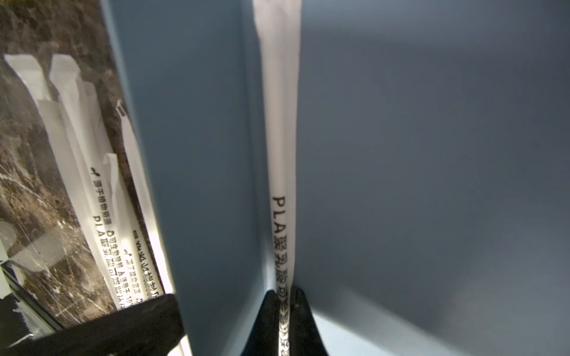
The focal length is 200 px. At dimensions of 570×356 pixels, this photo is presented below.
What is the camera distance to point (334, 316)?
0.09 metres

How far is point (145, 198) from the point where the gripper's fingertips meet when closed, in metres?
0.09

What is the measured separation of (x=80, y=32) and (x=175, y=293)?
133mm

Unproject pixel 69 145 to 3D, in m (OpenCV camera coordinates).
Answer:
(-0.124, -0.021, 0.116)

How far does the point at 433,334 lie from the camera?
0.07 metres

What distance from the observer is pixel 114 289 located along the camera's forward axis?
5.89 inches

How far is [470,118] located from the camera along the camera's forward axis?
1.87 inches

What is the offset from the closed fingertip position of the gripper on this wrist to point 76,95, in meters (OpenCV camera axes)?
(-0.104, -0.092, 0.005)

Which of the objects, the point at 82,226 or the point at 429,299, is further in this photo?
the point at 82,226

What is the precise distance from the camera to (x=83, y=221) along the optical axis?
135mm

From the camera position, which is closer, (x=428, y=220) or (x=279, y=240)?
(x=428, y=220)

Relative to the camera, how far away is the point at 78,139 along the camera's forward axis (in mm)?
111

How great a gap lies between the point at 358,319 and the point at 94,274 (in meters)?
0.24

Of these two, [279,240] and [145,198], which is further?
[145,198]

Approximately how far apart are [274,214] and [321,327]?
3.9 cm

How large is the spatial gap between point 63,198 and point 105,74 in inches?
5.10

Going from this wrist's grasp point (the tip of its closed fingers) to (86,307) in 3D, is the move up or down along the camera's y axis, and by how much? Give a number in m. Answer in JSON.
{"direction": "down", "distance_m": 0.081}

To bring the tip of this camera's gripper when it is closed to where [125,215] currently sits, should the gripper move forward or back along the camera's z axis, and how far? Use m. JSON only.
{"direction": "forward", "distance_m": 0.023}

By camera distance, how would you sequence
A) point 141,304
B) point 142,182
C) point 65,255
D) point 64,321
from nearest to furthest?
point 141,304 → point 142,182 → point 65,255 → point 64,321

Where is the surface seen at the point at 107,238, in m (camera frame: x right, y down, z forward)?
(-0.116, 0.035, 0.133)

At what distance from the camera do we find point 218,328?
7.8 cm

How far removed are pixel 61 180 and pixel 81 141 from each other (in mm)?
86

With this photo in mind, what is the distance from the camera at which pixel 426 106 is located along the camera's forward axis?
5.0 cm

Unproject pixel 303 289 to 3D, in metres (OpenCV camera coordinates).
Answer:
(0.010, 0.045, 0.090)

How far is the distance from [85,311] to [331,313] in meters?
0.30

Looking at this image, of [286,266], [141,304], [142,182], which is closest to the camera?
[141,304]

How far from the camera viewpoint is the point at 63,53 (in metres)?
0.11
